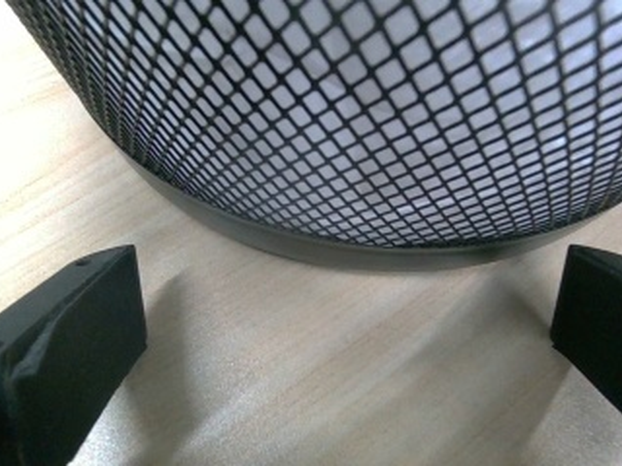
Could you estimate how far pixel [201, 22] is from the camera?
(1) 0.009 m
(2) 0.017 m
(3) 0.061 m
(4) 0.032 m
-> (3)
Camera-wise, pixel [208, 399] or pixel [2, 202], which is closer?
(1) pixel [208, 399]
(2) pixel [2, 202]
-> (1)
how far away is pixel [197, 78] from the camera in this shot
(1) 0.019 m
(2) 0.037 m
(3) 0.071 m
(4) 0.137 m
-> (3)
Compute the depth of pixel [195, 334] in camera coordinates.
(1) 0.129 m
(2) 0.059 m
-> (1)
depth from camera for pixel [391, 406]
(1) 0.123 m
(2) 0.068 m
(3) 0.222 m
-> (1)
